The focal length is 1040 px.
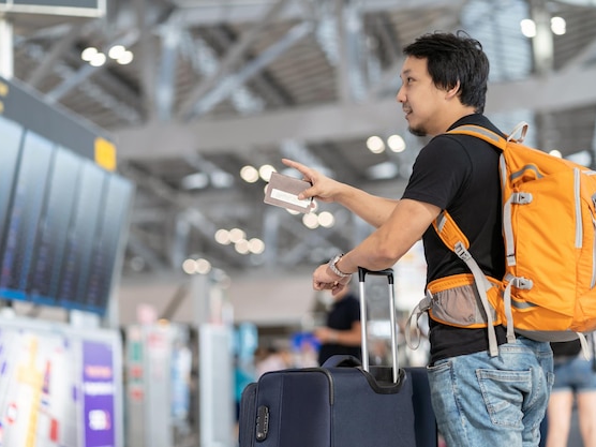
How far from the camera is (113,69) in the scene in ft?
63.5

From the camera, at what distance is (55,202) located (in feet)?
24.2

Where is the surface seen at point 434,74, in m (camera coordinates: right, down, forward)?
(0.39, -0.42, 2.96)

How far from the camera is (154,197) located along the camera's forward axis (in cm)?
2999

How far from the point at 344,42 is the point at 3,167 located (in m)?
9.32

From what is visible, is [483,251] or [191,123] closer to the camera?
[483,251]

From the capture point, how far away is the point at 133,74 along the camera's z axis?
64.9 ft

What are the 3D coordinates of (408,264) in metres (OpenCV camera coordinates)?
(2.39, 0.88, 22.47)

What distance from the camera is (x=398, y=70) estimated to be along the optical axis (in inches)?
583

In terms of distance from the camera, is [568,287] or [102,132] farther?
[102,132]

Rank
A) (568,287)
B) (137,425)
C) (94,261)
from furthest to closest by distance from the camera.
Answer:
(137,425)
(94,261)
(568,287)

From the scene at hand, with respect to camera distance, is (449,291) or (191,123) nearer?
(449,291)

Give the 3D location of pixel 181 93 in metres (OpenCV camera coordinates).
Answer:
(-2.30, -2.57, 20.53)

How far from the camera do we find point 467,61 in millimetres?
2945

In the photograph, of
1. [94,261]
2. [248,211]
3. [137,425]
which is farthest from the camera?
[248,211]

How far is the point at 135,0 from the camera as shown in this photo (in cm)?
1505

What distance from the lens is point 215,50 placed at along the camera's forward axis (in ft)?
61.0

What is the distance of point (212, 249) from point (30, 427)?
31.0 metres

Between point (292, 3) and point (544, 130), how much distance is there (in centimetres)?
639

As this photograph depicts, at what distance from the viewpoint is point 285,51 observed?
1895cm

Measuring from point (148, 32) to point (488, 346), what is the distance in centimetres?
1319

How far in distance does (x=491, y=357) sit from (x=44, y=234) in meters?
5.08

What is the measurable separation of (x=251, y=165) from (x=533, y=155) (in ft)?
74.1
